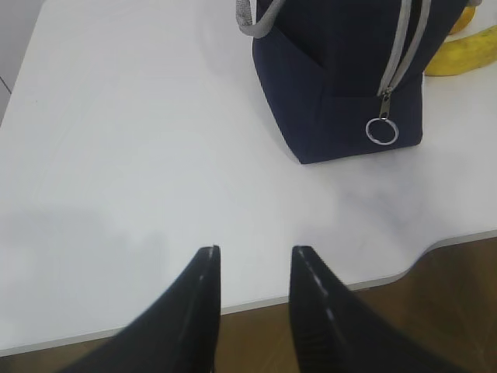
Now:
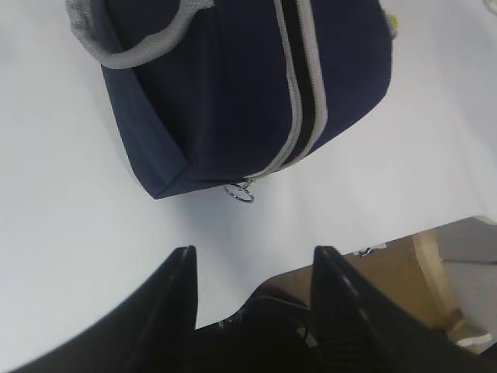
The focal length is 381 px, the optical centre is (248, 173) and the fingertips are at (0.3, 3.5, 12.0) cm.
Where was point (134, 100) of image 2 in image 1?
[280, 54]
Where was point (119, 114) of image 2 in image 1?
[268, 87]
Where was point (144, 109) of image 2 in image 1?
[287, 51]
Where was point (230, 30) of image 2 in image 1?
out of view
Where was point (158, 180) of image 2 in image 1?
[305, 126]
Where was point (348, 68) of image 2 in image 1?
out of view
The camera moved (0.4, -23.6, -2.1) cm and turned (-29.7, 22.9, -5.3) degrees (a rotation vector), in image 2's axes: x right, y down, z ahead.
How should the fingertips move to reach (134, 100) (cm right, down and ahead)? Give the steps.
Match in image 1: (280, 54)
Lens distortion: small
Corrected for the turn = (280, 54) rotated by (29.7, -22.9, 5.3) degrees = (129, -258)
Shift in y = -258 − 100 = -358 px
Pixels from centre = -258 − 173 = -431 px
Depth = (focal length × move down − pixels from centre × move ahead) / shift = (381 × (-23.6) − (-431) × (-2.1)) / (-358) = (-8991.6 − 905.1) / (-358) = -9896.7 / (-358) = 27.6 cm
Right of the camera = (x − centre x) × depth / focal length = (134 − 248) × 27.6 / 381 = -8.3 cm
Down from the camera = (y − centre y) × depth / focal length = (100 − 173) × 27.6 / 381 = -5.3 cm
Offset = (right, down, depth) − fingertips = (-8.3, -5.3, 27.6) − (0.3, 3.5, 12.0) = (-8.6, -8.8, 15.6) cm
Would closing now pinch that exact spot? no
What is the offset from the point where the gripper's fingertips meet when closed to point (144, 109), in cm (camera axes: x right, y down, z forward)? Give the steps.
Match in image 1: (287, 51)
Lens distortion: small
Corrected for the turn = (287, 51) rotated by (29.7, -22.9, 5.3) degrees = (140, -260)
Shift in y = -260 − 109 = -369 px
Pixels from centre = -260 − 173 = -433 px
Depth = (focal length × move down − pixels from centre × move ahead) / shift = (381 × (-23.6) − (-433) × (-2.1)) / (-369) = (-8991.6 − 909.3) / (-369) = -9900.9 / (-369) = 26.8 cm
Right of the camera = (x − centre x) × depth / focal length = (144 − 248) × 26.8 / 381 = -7.3 cm
Down from the camera = (y − centre y) × depth / focal length = (109 − 173) × 26.8 / 381 = -4.5 cm
Offset = (right, down, depth) − fingertips = (-7.3, -4.5, 26.8) − (0.3, 3.5, 12.0) = (-7.6, -8.0, 14.8) cm
Would closing now pinch that exact spot? no
